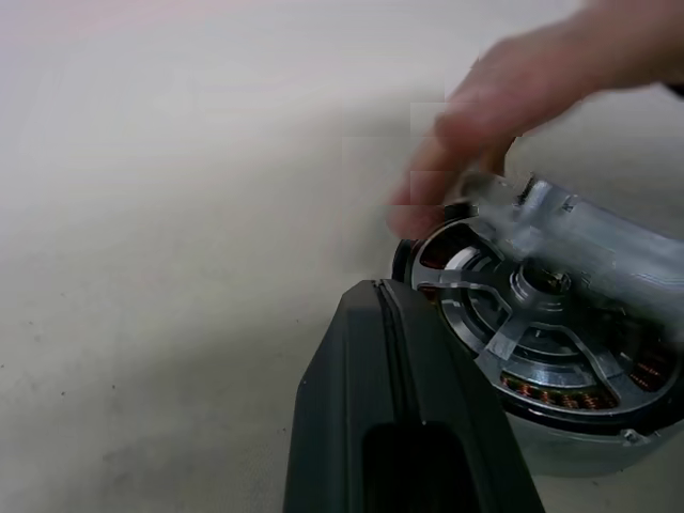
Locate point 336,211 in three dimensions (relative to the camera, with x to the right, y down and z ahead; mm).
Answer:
(-3, -21, 190)

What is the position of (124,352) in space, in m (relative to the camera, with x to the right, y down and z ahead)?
(-0.072, 0.031, 0.139)

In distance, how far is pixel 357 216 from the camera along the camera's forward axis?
18.8 cm

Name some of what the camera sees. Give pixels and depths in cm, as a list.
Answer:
- rotor [529,322]: 12.1 cm

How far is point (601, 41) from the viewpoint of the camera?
10.8 centimetres

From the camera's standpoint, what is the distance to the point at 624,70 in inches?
4.33

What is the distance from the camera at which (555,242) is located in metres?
0.12

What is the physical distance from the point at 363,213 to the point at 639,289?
0.11 metres

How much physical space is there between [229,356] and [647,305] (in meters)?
0.12

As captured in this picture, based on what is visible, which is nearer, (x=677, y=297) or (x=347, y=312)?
(x=347, y=312)

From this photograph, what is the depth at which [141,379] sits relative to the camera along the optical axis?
0.13 metres

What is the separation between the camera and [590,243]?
0.11 m

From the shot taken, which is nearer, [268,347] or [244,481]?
[244,481]

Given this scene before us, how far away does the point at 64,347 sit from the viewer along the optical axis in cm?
13.8

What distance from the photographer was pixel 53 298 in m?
0.15

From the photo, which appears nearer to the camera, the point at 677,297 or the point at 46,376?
the point at 677,297

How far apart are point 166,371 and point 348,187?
0.11 metres

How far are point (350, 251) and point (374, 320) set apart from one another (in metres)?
0.10
